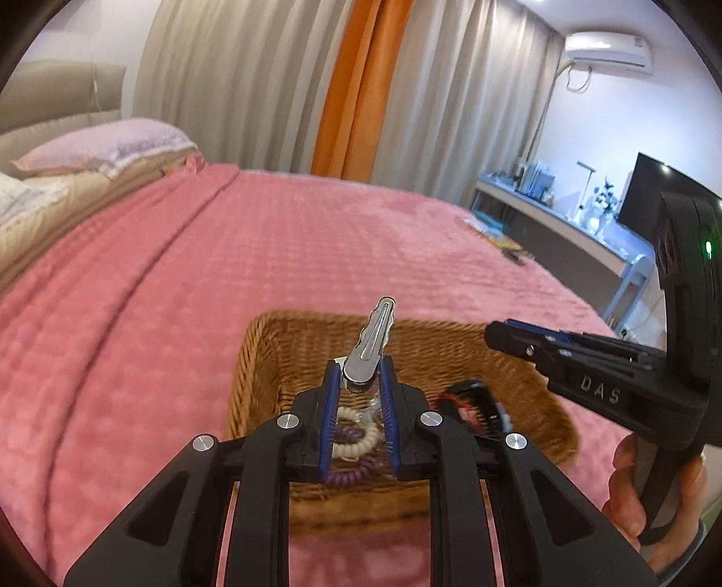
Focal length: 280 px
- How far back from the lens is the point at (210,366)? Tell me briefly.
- About 24.1 centimeters from the camera.
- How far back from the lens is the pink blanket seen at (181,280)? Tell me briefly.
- About 33.7 centimeters from the camera.
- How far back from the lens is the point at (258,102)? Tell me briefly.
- About 132.6 centimeters from the camera.
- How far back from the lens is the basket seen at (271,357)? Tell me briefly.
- About 23.6 centimeters from the camera.
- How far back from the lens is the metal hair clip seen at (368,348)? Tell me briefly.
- About 12.5 centimeters from the camera.
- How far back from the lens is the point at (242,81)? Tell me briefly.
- About 121.5 centimeters from the camera.
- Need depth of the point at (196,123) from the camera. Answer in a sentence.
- That's 129.3 centimeters.
